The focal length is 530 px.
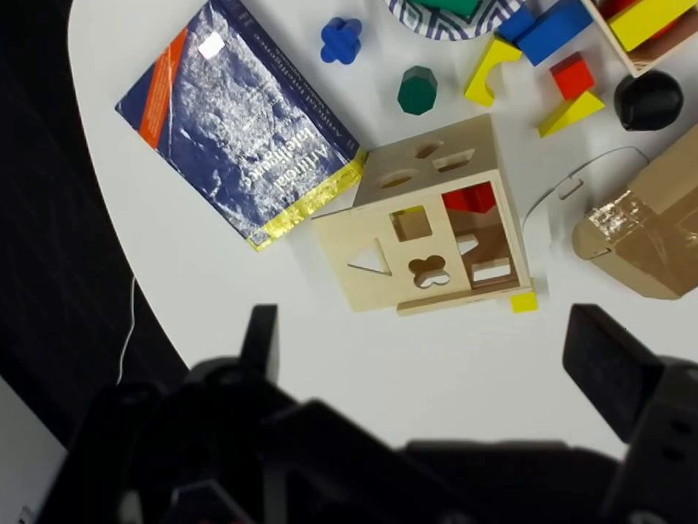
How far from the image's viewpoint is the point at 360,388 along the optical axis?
87.3cm

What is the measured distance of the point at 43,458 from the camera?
205.6 centimetres

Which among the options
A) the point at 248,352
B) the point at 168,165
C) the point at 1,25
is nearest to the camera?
the point at 248,352

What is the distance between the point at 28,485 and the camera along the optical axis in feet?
6.462

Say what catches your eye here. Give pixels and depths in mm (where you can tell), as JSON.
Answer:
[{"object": "round blue-and-white patterned bowl", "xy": [448, 30], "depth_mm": 514}, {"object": "cube-shaped light-wood box", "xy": [442, 239], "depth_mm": 534}, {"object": "small yellow cube", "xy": [524, 301]}]

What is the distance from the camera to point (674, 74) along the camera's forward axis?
1.776ft

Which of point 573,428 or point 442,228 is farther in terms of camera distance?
point 573,428

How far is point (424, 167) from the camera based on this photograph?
0.531 meters

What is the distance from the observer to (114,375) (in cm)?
208.3

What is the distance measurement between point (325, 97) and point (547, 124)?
0.793 ft

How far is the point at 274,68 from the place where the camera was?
1.827ft

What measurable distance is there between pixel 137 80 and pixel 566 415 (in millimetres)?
755

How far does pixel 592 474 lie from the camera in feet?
0.298

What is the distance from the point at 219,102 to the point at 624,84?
412mm

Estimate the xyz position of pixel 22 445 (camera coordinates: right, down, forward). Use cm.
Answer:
(-126.3, 70.7, 199.7)

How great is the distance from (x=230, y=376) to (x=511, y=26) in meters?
0.513

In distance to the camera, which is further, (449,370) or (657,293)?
(449,370)

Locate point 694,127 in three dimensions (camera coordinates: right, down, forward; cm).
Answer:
(33.7, -13.1, 54.1)
